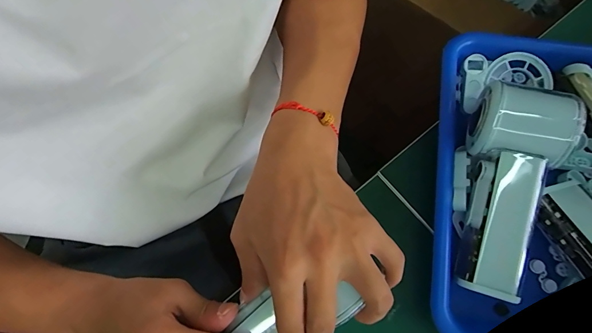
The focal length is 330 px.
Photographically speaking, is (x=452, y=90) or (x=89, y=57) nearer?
(x=89, y=57)

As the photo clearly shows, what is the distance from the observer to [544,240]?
248mm

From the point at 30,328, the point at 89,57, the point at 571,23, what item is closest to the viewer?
the point at 89,57

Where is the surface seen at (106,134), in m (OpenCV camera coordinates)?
(-0.134, -0.023, 0.233)

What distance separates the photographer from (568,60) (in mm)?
275

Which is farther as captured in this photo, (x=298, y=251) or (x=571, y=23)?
(x=571, y=23)

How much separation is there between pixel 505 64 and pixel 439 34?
283 mm

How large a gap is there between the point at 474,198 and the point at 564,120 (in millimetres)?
76

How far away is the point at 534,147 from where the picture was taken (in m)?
0.229

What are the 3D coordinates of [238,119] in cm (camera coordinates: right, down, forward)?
(-4.7, -3.8, 27.1)

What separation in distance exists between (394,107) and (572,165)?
465 mm

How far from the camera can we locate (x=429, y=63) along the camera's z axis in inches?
22.97

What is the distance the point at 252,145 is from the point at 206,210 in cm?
7.5

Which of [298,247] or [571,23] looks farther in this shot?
[571,23]

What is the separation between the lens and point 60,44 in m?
0.167

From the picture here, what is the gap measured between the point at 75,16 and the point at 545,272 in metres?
0.341

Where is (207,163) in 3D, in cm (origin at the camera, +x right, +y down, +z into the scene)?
(-7.3, -0.2, 27.2)

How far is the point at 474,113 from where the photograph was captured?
27.7cm

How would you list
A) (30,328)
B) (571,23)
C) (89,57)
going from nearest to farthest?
(89,57)
(30,328)
(571,23)

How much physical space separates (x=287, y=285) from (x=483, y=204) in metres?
0.155

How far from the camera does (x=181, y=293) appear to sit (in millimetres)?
228

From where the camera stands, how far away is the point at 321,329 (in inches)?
7.41

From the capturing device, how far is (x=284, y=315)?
18.7cm
